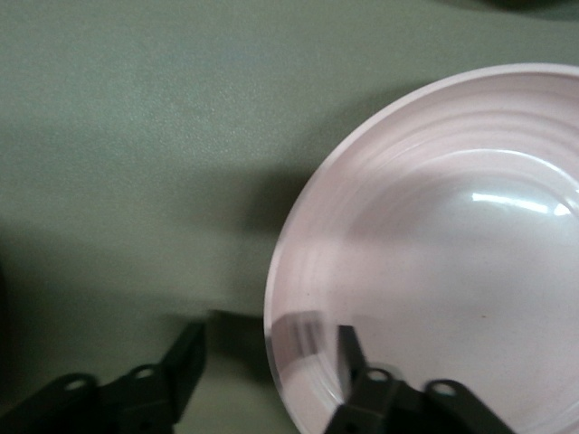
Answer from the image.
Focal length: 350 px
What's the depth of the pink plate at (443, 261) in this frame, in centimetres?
Roughly 16.3 centimetres from the viewpoint.
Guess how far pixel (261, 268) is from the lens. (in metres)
I'd estimate 0.164 metres.
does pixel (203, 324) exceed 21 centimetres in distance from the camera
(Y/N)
N
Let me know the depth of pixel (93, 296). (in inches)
6.5 inches from the camera.
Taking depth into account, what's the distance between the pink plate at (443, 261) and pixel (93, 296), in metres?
Roughly 0.165 metres.
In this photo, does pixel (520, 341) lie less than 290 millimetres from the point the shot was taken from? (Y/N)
Y
